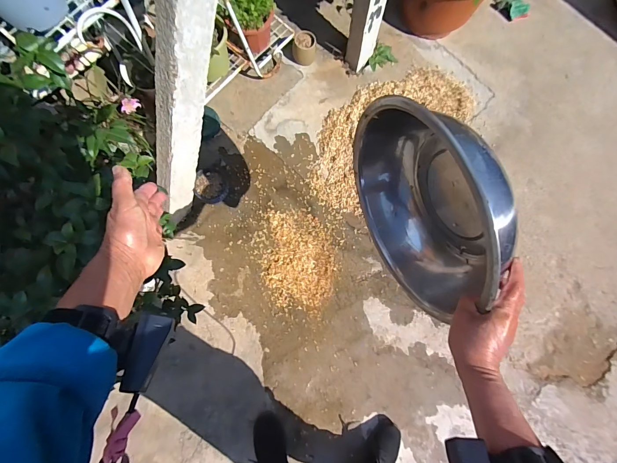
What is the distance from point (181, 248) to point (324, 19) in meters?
1.025

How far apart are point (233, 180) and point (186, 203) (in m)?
0.192

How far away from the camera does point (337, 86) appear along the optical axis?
4.027 feet

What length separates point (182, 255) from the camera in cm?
110.7

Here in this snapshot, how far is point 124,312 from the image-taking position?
314 mm

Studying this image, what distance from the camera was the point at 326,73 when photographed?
1232mm

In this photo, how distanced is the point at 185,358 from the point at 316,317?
1.444 ft

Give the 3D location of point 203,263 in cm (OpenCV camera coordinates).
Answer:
(-36.1, 10.9, 110.2)

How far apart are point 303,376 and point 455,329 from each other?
0.747 metres

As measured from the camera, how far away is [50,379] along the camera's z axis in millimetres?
226

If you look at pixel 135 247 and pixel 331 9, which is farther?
pixel 331 9

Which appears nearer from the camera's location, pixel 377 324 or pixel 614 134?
pixel 377 324

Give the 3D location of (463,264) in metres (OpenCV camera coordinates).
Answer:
(0.256, 0.054, 0.533)

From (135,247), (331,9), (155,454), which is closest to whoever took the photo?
(135,247)

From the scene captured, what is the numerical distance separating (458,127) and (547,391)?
3.621 feet

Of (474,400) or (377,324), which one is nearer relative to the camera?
(474,400)

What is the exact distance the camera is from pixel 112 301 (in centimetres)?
30.1

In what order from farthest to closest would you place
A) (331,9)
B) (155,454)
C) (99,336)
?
1. (331,9)
2. (155,454)
3. (99,336)

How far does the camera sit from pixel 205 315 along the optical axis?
3.509 feet

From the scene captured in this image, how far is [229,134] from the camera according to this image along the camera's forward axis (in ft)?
3.862

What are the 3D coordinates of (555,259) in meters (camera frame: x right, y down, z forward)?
(0.879, 0.101, 1.148)

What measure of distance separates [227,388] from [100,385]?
851 millimetres

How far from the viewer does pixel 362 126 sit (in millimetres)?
527
